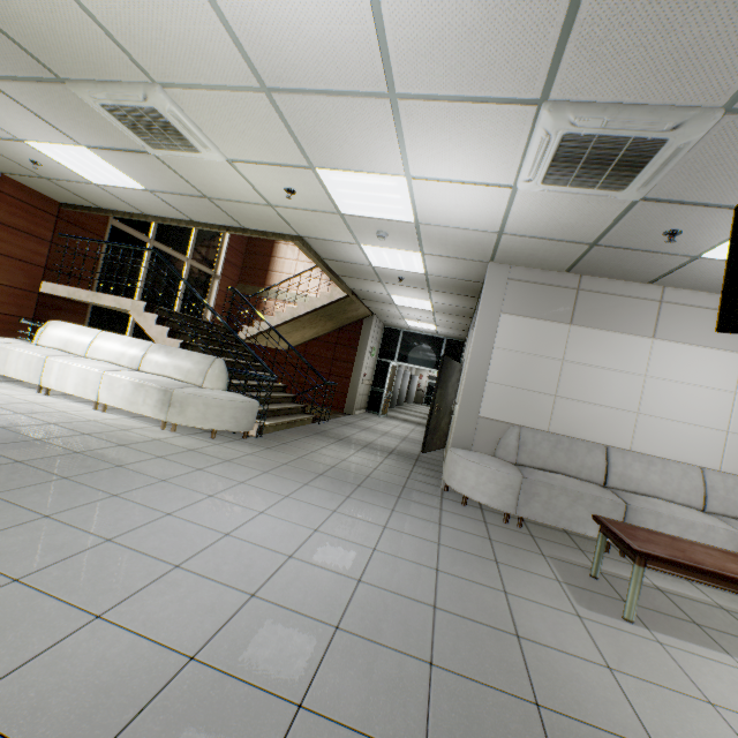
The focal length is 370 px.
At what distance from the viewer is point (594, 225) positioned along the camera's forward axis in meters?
3.71

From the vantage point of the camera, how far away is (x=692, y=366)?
4703mm

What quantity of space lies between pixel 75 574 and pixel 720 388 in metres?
6.56

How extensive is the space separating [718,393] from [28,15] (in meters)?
7.61

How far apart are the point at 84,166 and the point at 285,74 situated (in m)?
4.15

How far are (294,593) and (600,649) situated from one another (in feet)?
6.21

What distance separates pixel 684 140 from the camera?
236 cm

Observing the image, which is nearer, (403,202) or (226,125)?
(226,125)

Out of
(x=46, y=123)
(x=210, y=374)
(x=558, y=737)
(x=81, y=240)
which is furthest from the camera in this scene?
(x=81, y=240)

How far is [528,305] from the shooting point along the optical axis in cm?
516

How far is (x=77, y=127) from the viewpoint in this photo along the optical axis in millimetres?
4016

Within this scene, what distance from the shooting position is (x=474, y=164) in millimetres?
3156

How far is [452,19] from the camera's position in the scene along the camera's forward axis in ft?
6.48

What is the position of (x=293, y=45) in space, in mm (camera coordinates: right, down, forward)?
(-483, -2070, 2361)

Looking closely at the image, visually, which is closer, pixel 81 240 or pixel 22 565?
pixel 22 565

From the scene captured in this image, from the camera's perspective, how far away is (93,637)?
61.6 inches

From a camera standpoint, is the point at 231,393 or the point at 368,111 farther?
the point at 231,393

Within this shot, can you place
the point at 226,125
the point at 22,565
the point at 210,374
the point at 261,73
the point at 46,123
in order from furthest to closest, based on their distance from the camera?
the point at 210,374 > the point at 46,123 > the point at 226,125 > the point at 261,73 > the point at 22,565

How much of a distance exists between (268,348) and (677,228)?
1106cm

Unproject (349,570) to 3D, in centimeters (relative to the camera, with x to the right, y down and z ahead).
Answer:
(-13, 138, 253)

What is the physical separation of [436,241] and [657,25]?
322cm

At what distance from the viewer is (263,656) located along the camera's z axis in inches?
65.1

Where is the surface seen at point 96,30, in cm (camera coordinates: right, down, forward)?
(-192, -238, 260)
